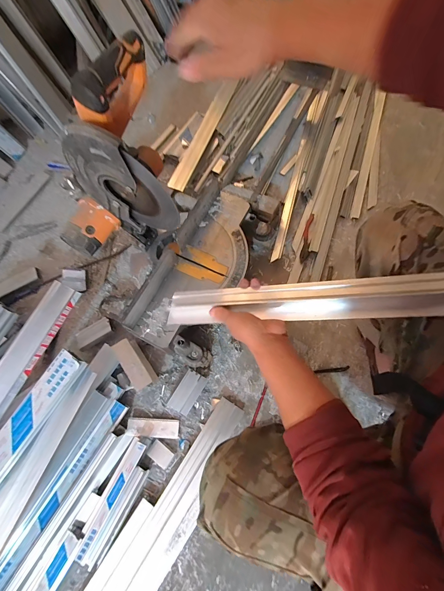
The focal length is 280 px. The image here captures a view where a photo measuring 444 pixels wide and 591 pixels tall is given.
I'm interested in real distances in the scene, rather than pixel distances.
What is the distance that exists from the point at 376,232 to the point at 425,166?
30.09 inches

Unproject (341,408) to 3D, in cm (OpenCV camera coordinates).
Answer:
(14.4, 13.7, 33.7)

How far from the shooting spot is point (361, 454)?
30.5 centimetres

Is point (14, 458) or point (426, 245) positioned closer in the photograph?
point (426, 245)

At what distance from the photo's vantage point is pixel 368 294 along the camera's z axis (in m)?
0.426

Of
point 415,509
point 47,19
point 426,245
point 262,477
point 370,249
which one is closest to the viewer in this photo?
point 415,509

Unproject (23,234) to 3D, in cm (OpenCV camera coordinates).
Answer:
(-72.0, -22.1, 101.2)

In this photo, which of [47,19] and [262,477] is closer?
[262,477]

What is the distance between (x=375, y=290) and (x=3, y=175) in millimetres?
1368

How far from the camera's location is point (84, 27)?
1.020m

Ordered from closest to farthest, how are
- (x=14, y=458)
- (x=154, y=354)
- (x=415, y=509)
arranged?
1. (x=415, y=509)
2. (x=14, y=458)
3. (x=154, y=354)

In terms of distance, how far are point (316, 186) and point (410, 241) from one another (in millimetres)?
606

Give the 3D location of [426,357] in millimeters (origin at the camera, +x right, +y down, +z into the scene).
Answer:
(316, 97, 431)

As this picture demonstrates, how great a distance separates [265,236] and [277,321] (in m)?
0.471

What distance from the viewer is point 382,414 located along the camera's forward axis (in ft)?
2.330

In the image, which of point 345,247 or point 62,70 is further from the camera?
point 62,70

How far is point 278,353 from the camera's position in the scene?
393 millimetres

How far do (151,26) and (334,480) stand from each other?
1.717 metres

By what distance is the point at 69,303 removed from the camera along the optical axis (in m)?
0.638

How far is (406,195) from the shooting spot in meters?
0.901

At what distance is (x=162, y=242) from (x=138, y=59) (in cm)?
39.4

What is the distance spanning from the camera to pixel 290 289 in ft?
1.561

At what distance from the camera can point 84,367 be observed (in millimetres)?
614
